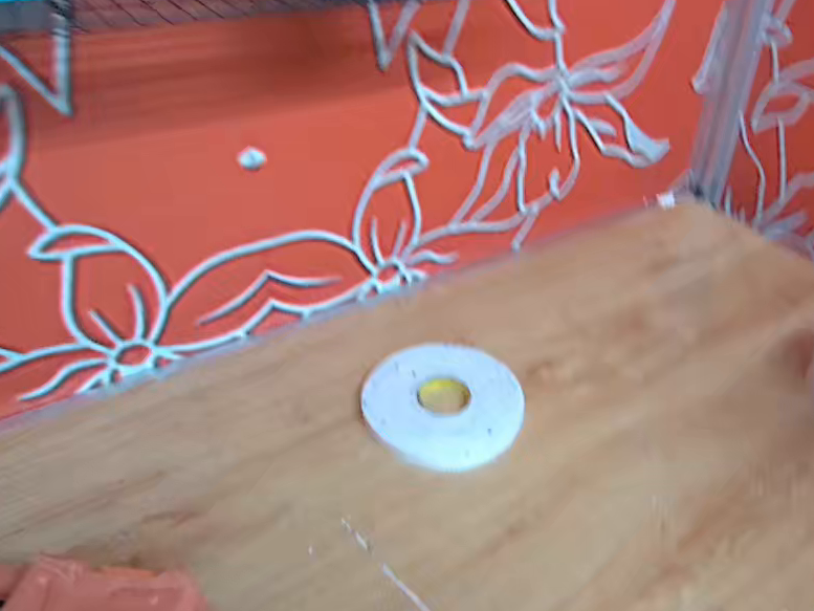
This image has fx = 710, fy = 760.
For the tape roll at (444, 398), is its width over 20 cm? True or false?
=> False
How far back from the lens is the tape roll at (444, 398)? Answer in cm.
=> 53.4 cm
